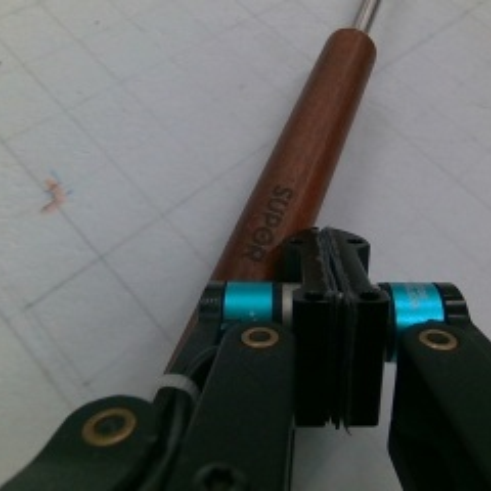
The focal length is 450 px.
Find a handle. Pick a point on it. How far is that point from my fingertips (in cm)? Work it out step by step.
Where the fingertips would meet: at (316, 274), depth ≈ 11.4 cm
Handle: at (295, 174), depth ≈ 10.2 cm
Forward = object depth - fingertip depth = 10.2 - 11.4 = -1.2 cm
Right of the fingertips ≈ -0.6 cm
Down from the fingertips ≈ -2.4 cm
Distance = √(forward² + right² + down²) = √((-1.2)² + (-0.6)² + (-2.4)²) = 2.7 cm
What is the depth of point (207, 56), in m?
0.15
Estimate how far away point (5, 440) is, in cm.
9.4
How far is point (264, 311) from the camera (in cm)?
7.8
